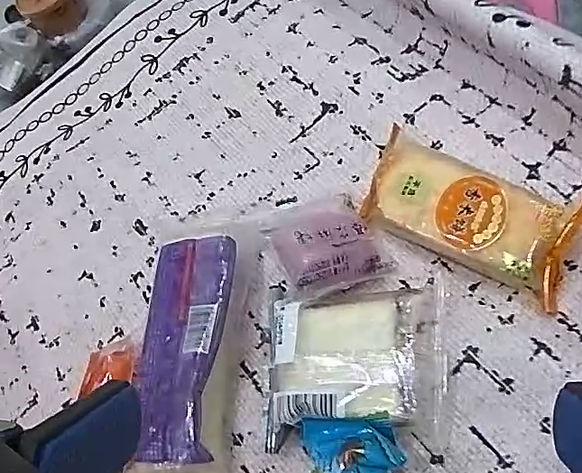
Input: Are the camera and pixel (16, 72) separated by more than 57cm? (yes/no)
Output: Yes.
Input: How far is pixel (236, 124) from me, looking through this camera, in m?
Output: 0.376m.
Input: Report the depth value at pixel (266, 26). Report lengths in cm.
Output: 40.0cm.
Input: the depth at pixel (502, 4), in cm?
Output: 31.6cm.
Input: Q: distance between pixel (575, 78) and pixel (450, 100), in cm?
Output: 8.0cm.
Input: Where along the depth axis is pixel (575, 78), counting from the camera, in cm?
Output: 25.6cm.
